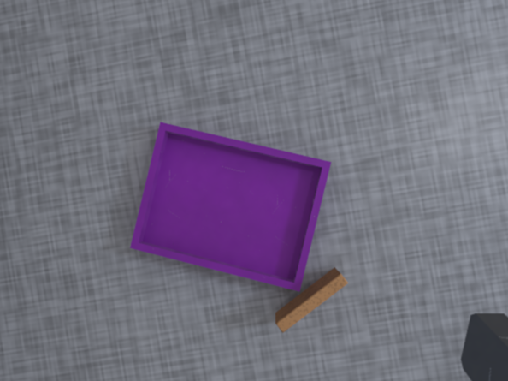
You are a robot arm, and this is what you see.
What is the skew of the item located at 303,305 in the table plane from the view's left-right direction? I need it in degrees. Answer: 38
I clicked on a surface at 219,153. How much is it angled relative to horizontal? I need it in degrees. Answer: 0
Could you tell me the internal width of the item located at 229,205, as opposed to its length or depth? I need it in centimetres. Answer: 11.2
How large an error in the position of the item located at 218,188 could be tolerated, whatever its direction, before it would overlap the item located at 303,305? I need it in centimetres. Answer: 0.6
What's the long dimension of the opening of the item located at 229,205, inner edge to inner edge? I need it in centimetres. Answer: 15.5
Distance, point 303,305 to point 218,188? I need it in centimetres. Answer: 13.7
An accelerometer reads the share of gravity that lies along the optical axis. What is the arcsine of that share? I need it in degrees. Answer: 87
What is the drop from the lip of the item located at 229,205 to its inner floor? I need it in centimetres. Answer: 1.4
